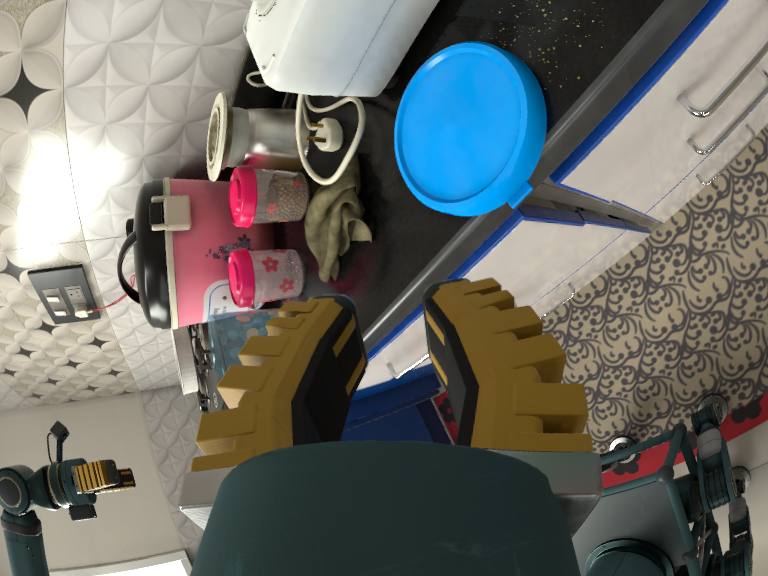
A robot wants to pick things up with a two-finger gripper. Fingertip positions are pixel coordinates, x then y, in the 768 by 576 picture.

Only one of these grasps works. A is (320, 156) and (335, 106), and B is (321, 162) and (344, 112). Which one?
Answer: A

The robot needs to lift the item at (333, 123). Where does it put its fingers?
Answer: [[320, 153], [338, 112]]

